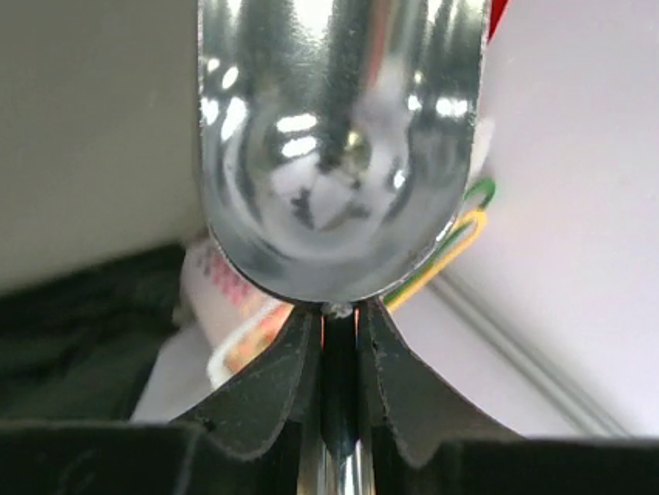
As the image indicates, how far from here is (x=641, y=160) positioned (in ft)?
1.836

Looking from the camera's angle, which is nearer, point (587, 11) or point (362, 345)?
point (362, 345)

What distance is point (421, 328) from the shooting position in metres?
0.787

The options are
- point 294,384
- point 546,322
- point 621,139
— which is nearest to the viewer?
point 294,384

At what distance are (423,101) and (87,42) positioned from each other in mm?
259

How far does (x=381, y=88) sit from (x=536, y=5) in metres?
0.525

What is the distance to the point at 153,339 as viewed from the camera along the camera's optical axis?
49.8 cm

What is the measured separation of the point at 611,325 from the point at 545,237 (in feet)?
0.411

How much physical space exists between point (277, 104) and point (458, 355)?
71.0 centimetres

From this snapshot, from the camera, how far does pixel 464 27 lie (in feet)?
0.348

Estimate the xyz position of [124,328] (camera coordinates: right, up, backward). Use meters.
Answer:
(-0.159, -0.063, -0.481)

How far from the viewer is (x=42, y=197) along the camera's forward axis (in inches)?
14.65

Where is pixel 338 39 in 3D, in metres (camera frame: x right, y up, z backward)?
(0.002, 0.036, -0.105)

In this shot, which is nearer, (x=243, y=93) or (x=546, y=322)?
(x=243, y=93)

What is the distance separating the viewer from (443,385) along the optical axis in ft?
0.295

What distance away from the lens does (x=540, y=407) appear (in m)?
0.754

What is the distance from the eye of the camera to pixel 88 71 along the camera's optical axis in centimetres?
32.9

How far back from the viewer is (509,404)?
74.9 cm

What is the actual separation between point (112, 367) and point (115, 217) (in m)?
0.129

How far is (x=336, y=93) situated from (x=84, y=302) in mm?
387

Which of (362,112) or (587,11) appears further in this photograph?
(587,11)

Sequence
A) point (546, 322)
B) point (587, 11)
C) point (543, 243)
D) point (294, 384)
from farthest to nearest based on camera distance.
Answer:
point (546, 322) → point (543, 243) → point (587, 11) → point (294, 384)

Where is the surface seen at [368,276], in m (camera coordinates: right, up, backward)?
(0.008, -0.006, -0.124)
